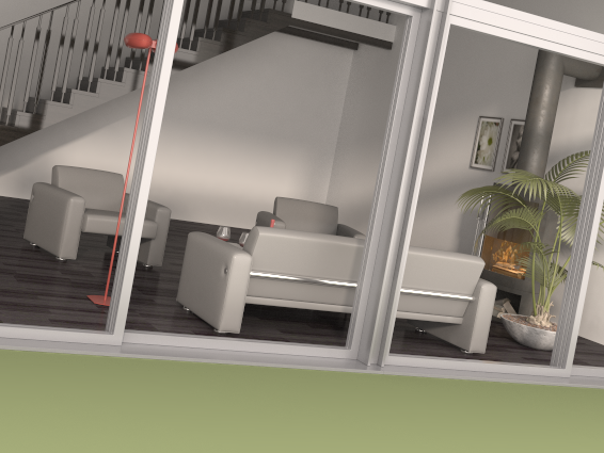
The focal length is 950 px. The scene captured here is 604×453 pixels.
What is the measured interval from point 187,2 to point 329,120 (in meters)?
3.03

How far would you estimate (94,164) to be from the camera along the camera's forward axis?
38.5 ft

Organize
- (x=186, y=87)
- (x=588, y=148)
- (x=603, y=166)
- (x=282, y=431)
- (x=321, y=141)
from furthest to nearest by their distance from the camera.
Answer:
(x=321, y=141), (x=186, y=87), (x=588, y=148), (x=603, y=166), (x=282, y=431)

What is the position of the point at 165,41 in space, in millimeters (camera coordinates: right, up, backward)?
(-729, 994, -4991)

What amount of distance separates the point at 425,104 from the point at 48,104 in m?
5.86

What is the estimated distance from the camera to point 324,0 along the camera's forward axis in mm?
13883

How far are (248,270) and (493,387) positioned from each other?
5.53ft

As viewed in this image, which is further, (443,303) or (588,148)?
(588,148)

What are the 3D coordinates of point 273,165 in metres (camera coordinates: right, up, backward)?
(-0.39, 0.83, -12.83)

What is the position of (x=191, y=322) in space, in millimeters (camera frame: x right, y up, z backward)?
(-721, -622, -6197)

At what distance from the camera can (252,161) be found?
12.7 metres

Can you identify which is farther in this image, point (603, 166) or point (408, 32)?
point (603, 166)

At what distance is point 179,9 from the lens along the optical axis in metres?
4.98

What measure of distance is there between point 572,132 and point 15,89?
21.0 feet

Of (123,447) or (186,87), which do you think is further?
(186,87)

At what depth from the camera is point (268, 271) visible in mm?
6099

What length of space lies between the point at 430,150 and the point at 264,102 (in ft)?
8.51

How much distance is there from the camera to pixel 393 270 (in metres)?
5.86

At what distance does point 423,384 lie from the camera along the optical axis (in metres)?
5.71

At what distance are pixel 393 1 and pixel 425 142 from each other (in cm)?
87

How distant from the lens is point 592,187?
6572 mm

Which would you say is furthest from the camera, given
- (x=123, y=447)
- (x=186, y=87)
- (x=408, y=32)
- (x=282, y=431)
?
(x=186, y=87)

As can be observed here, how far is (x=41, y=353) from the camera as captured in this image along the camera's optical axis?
478 cm
